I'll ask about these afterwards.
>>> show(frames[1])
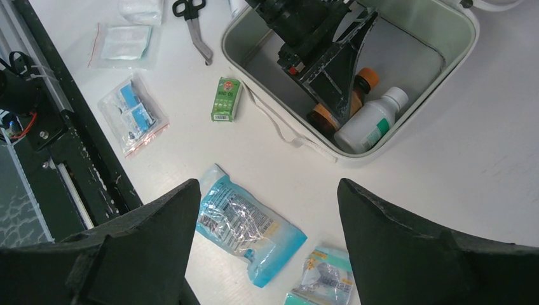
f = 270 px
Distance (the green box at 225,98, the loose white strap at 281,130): 9.6 cm
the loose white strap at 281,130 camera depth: 40.5 cm
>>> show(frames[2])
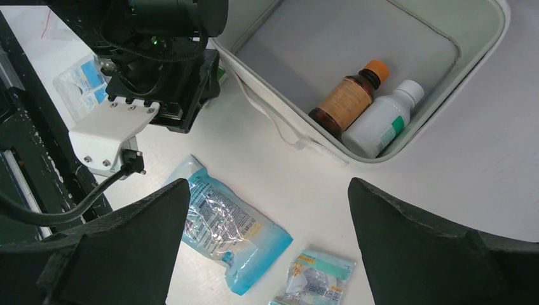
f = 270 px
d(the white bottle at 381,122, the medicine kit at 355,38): 13.4 cm
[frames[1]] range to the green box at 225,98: 41.2 cm
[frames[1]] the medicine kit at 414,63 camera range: 38.0 cm
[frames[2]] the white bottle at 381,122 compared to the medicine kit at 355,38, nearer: the white bottle
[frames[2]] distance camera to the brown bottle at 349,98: 30.1 cm
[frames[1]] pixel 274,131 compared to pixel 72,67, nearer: pixel 274,131
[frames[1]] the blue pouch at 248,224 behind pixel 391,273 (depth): 28.9 cm
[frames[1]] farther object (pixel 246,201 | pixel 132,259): pixel 246,201
